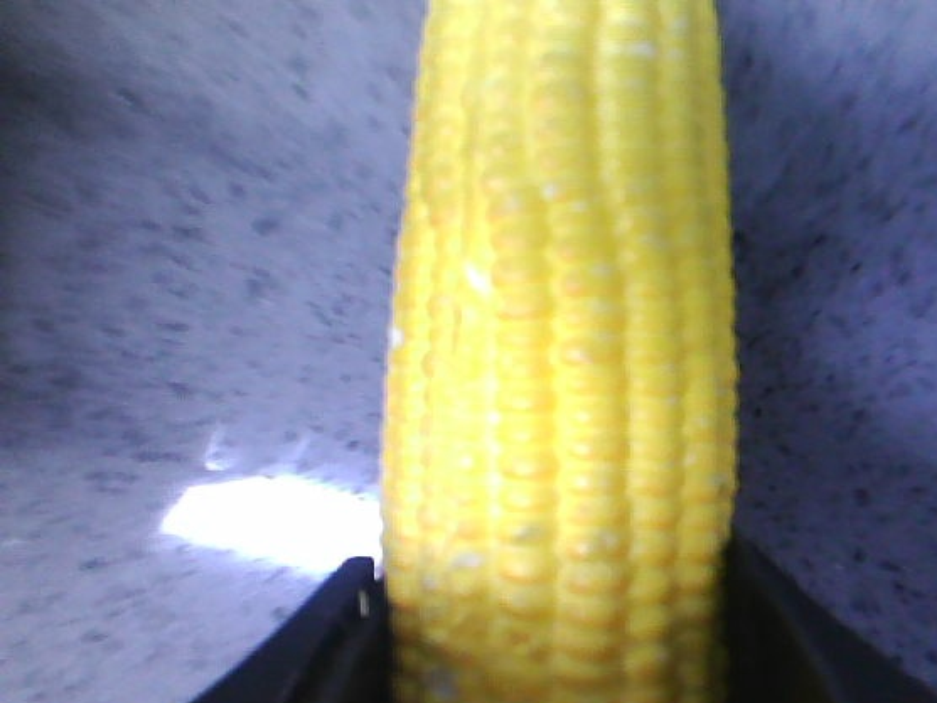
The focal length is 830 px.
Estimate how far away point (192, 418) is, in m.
0.178
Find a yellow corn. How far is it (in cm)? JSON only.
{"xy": [560, 459], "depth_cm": 8.6}
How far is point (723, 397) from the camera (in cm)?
9.6
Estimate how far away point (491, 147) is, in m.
0.092
